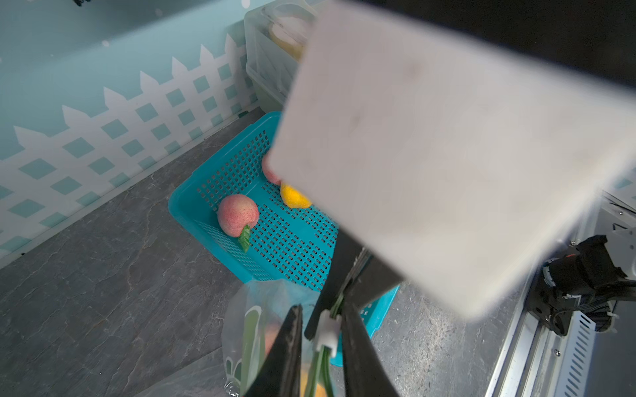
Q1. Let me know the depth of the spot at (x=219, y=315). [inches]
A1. 14.6

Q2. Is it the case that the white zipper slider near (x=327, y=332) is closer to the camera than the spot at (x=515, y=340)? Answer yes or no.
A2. Yes

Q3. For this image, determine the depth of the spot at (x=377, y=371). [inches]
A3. 2.4

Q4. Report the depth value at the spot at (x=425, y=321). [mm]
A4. 392

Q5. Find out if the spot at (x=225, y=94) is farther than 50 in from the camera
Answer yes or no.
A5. No

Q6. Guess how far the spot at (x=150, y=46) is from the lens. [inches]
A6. 15.2

